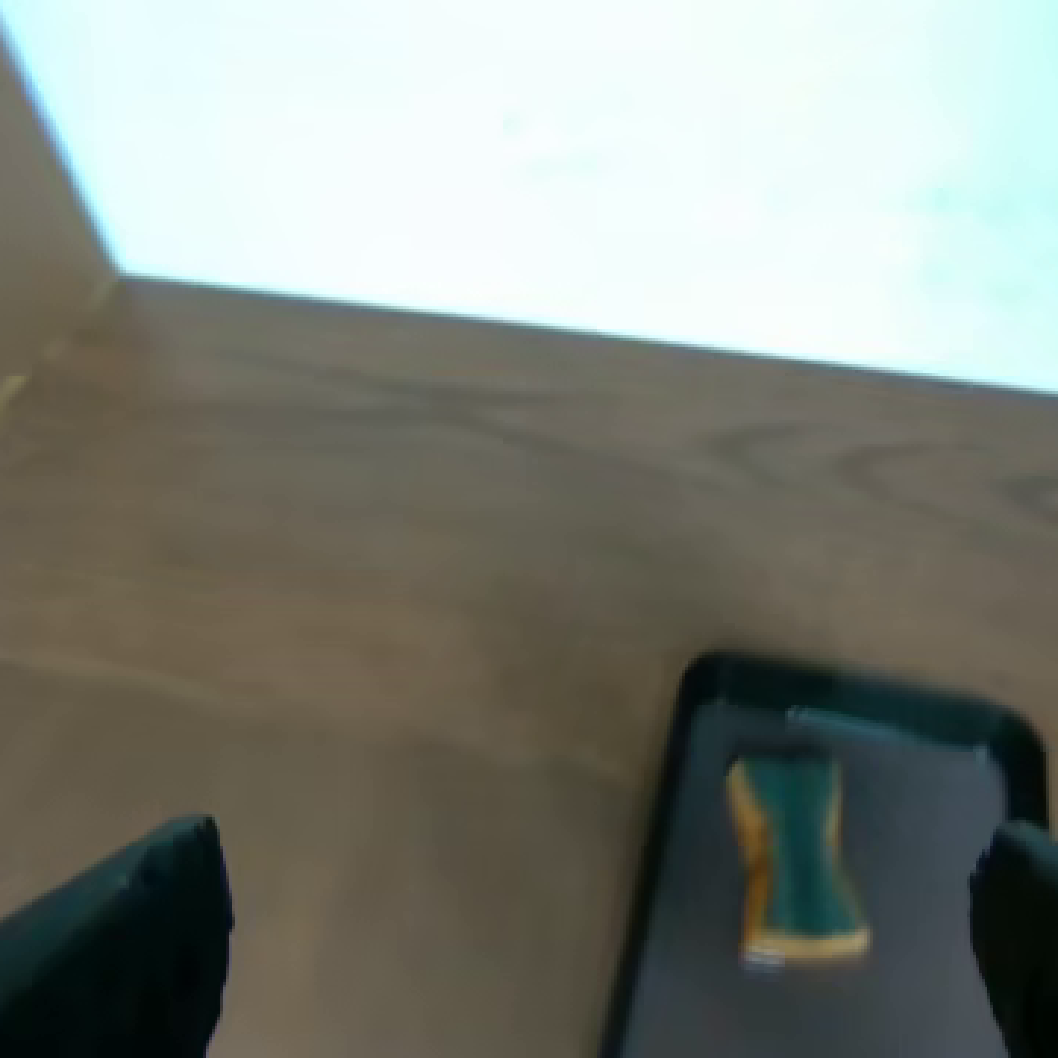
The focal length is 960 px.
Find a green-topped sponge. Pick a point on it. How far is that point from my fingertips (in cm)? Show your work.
Where the fingertips would meet: at (595, 868), depth ≈ 9.5 cm
Green-topped sponge: at (803, 927), depth ≈ 43.2 cm
Ahead = object depth - fingertip depth = 43.2 - 9.5 = 33.7 cm
Right of the fingertips ≈ 9.1 cm
Down from the fingertips ≈ 14.6 cm
Total distance = √(ahead² + right² + down²) = √(33.7² + 9.1² + 14.6²) = 37.8 cm
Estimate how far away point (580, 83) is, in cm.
58.2
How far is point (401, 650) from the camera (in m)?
0.562
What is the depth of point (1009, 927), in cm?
8.9
